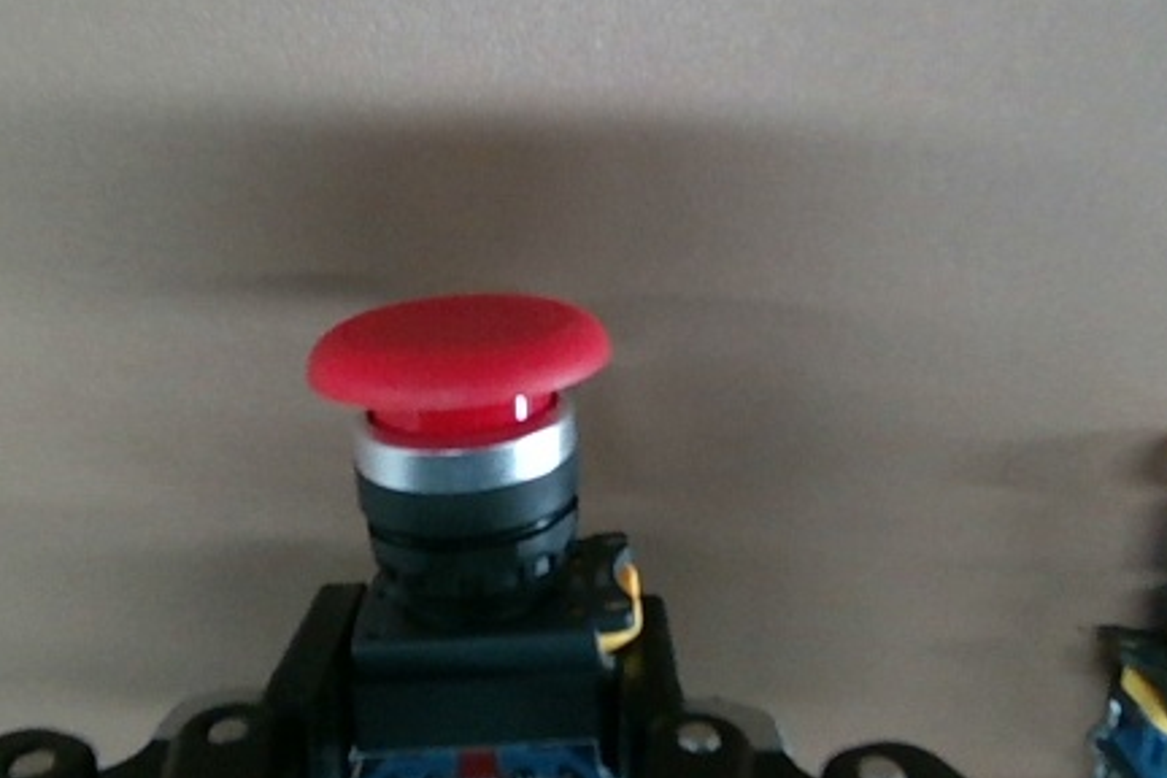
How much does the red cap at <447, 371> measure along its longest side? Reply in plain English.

Tip to tip, the red cap at <447, 371> measures about 1.4 inches.

